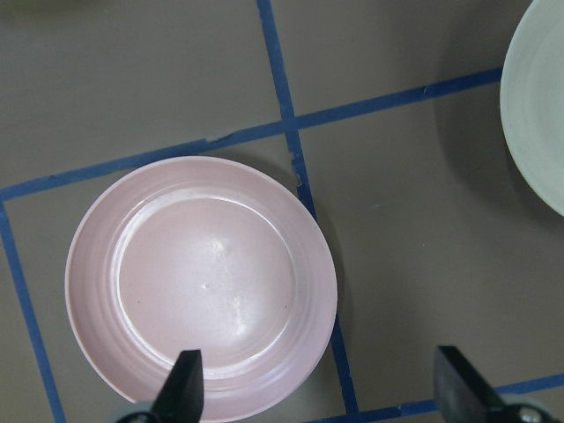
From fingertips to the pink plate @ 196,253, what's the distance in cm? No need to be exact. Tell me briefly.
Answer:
My estimate: 18 cm.
